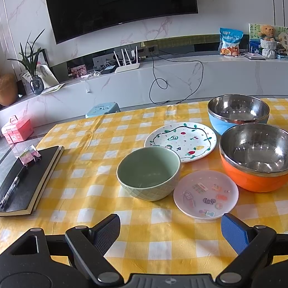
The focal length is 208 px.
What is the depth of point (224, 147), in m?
0.304
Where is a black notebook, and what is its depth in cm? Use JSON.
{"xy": [27, 176], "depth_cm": 37.8}
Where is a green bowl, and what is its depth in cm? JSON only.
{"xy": [148, 174], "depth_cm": 34.2}
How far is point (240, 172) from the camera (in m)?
0.260
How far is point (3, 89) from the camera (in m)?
1.432
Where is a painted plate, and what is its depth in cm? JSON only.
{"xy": [182, 142], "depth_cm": 42.2}
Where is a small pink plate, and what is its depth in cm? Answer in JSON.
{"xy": [206, 194], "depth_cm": 31.3}
